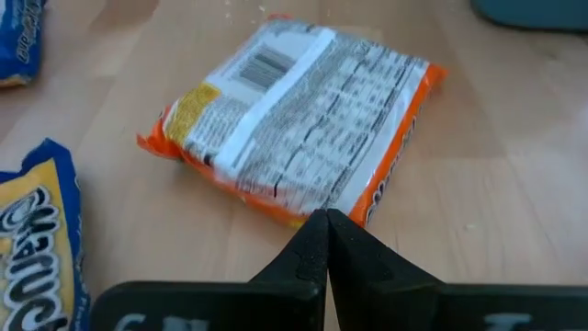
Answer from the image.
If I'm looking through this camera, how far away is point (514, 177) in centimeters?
14.8 cm
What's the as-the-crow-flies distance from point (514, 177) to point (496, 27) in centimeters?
14.5 cm
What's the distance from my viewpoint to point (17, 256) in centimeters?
10.7 cm
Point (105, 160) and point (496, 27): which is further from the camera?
Point (496, 27)
